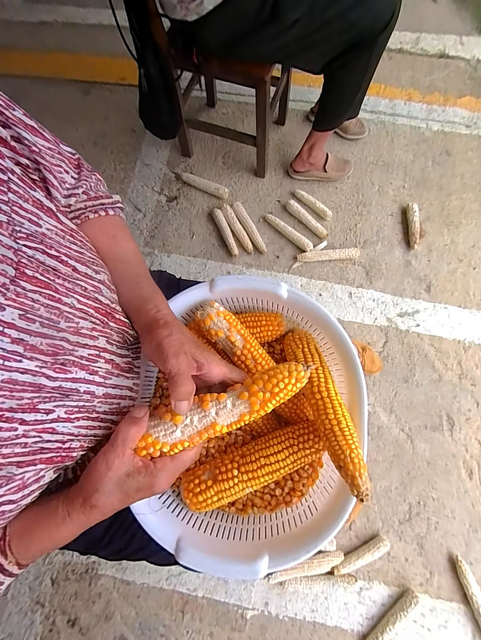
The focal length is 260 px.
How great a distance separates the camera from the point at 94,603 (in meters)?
0.635

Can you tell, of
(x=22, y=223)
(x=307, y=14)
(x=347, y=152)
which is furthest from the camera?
(x=347, y=152)

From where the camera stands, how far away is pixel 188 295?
343mm

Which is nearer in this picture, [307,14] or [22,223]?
[22,223]

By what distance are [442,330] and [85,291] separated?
0.984 meters

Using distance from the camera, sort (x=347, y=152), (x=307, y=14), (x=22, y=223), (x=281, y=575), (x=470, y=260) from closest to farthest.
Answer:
(x=22, y=223) < (x=307, y=14) < (x=281, y=575) < (x=470, y=260) < (x=347, y=152)

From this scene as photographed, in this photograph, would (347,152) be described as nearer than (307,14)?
No

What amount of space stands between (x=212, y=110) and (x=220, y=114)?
0.112ft

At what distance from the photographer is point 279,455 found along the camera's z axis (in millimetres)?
298

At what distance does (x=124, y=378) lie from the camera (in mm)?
295

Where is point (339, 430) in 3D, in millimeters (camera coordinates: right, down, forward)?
(102, 115, 267)

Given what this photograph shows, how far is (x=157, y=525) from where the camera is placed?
281 millimetres

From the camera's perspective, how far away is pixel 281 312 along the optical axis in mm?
364

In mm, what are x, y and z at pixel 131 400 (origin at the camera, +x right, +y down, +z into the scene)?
(-124, 92, 296)

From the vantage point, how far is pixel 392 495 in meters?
0.712

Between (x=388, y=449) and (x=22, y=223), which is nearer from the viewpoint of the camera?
(x=22, y=223)

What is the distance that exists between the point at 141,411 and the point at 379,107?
1355 millimetres

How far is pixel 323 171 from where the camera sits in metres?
0.924

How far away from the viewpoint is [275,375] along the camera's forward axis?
0.902ft

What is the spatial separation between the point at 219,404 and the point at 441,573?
2.917ft

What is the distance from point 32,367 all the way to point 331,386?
29.0 centimetres

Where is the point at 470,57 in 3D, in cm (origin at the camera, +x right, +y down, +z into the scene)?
(93.0, -105.5, 110.1)

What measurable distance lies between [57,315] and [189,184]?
2.817 feet
